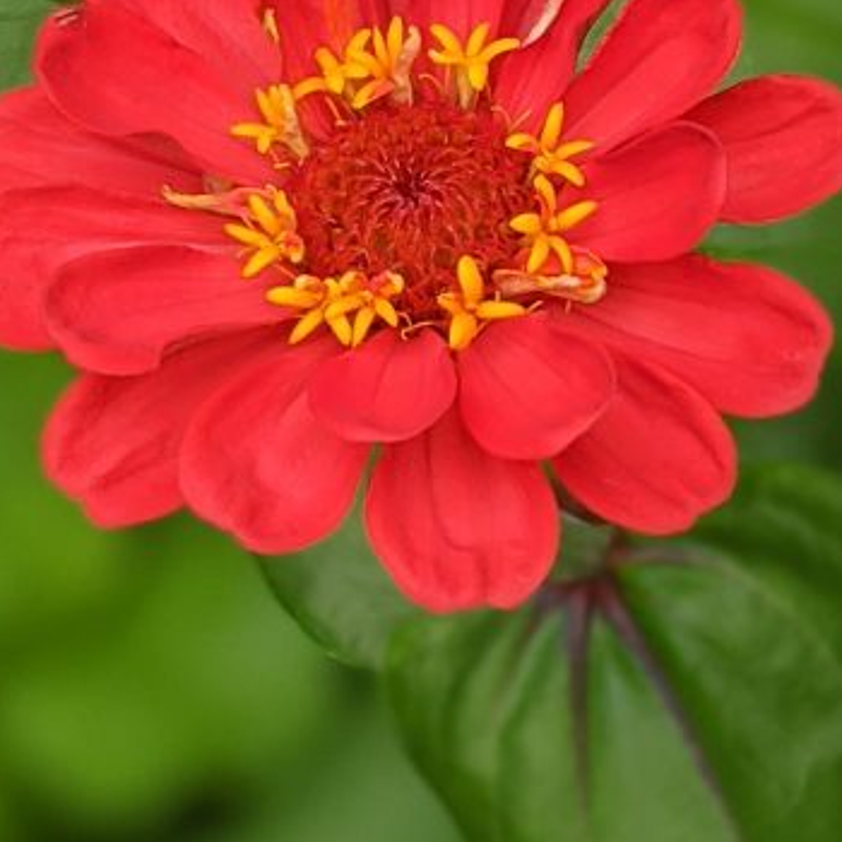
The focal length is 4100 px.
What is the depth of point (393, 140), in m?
0.286
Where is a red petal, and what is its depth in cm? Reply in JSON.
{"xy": [70, 224], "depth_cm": 27.7}
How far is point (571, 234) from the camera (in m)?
0.278
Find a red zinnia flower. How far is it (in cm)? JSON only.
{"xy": [402, 205], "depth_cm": 28.5}
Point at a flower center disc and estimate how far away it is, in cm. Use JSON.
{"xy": [412, 196], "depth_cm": 28.6}
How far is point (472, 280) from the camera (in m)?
0.276
